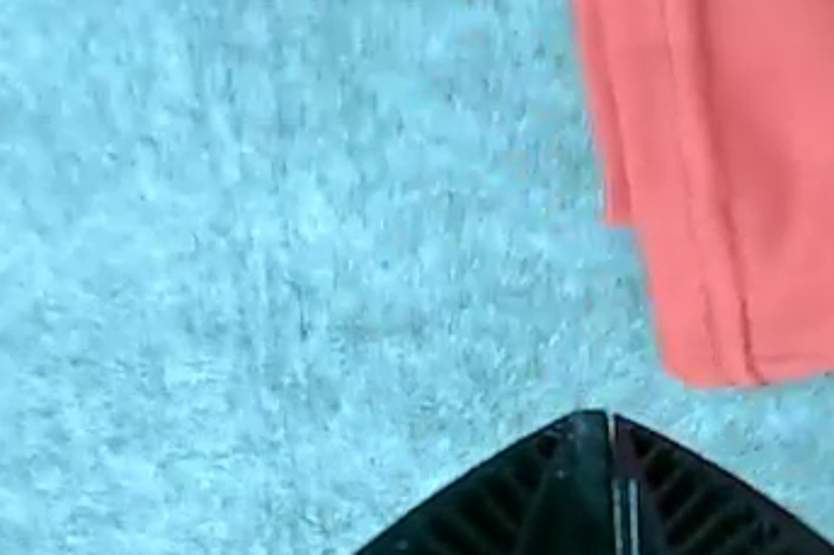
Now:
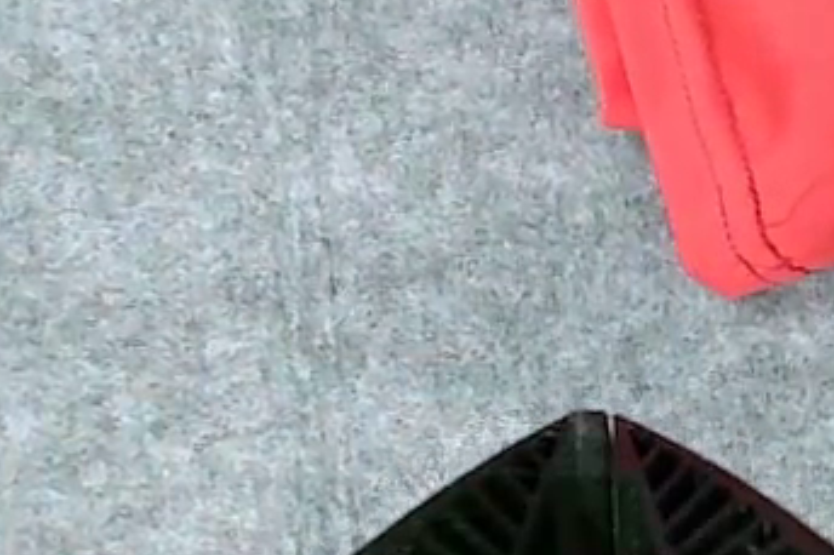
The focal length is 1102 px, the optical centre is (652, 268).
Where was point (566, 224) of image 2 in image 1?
[554, 294]
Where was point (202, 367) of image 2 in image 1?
[162, 392]
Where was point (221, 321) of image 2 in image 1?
[181, 350]
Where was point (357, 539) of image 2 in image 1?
[330, 551]
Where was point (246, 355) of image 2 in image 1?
[209, 385]
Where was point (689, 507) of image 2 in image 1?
on the gripper
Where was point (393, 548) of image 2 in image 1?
on the gripper
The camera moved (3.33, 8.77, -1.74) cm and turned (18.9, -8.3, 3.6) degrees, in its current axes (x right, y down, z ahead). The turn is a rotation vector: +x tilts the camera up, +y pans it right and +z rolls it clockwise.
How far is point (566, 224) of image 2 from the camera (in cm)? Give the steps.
In image 1: (554, 294)
Lens distortion: small
With the camera's turn undone = (554, 294) rotated by (-18.9, 8.3, -3.6) degrees = (728, 676)
Disparity in y = 676 - 224 = 452 px
Pixels from centre = 676 - 268 = 408 px
Depth = (focal length * move down - pixels from centre * move ahead) / disparity = (1102 * 8.77 - 408 * (-1.74)) / 452 = (9664.54 - (-709.92)) / 452 = 10374.46 / 452 = 23.0 cm
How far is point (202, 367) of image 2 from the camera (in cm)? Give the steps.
In image 1: (162, 392)
Lens distortion: small
With the camera's turn undone = (162, 392) rotated by (-18.9, 8.3, -3.6) degrees = (326, 800)
Disparity in y = 800 - 367 = 433 px
Pixels from centre = 800 - 268 = 532 px
Depth = (focal length * move down - pixels from centre * move ahead) / disparity = (1102 * 8.77 - 532 * (-1.74)) / 433 = (9664.54 - (-925.68)) / 433 = 10590.22 / 433 = 24.5 cm
